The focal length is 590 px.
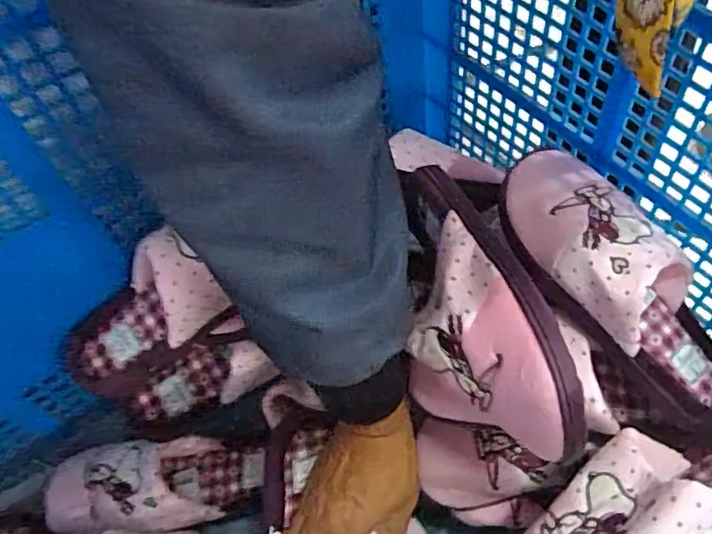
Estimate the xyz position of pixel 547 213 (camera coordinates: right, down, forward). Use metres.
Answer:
(0.142, -0.039, 0.416)

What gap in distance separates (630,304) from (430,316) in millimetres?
135

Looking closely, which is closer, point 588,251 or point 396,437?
point 588,251

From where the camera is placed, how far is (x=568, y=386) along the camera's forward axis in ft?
1.07

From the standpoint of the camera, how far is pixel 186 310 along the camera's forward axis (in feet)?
1.61

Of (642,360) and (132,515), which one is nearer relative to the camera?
(642,360)

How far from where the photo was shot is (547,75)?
464 mm

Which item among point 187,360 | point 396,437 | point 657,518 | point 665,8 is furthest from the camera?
point 187,360

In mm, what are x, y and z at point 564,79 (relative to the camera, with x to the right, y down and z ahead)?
(169, -152, 453)

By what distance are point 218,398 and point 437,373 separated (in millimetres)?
256

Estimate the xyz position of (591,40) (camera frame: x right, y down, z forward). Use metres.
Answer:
(0.172, -0.165, 0.406)

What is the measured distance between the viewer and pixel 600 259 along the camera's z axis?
1.259 ft

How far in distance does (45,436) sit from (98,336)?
0.15m

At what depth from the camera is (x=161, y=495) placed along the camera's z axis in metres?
0.57

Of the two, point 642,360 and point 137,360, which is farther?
point 137,360

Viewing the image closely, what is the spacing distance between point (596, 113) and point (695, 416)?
0.24 metres

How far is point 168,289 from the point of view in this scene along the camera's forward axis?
1.565ft

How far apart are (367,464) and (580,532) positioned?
15.3 centimetres

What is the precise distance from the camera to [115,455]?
596mm

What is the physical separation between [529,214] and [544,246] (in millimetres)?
27

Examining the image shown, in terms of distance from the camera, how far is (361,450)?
435mm

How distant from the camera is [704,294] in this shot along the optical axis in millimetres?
446

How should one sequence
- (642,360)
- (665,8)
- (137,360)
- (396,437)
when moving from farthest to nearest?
(137,360), (396,437), (642,360), (665,8)
